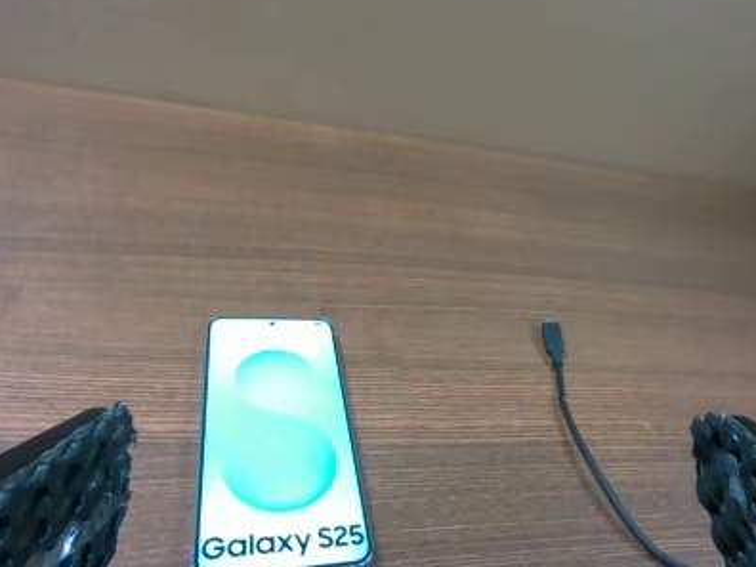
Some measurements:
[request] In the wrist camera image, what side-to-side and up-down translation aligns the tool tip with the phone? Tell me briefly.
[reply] Adjust 0.060 metres left and 0.145 metres down.
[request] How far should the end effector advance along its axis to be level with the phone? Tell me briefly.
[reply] 0.114 metres from the fingertips.
